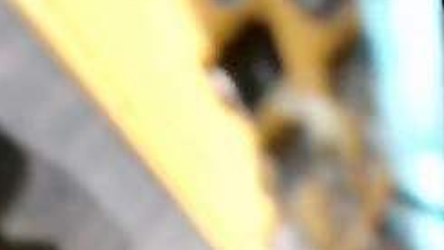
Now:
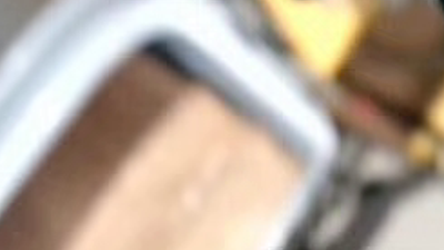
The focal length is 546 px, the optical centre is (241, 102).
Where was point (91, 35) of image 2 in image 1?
out of view
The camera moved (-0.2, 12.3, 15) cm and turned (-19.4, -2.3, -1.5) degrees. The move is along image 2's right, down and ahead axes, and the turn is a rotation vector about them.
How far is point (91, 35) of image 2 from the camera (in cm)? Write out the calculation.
In image 1: out of view, so can't triangulate
Depth by eye ≈ 22.3 cm
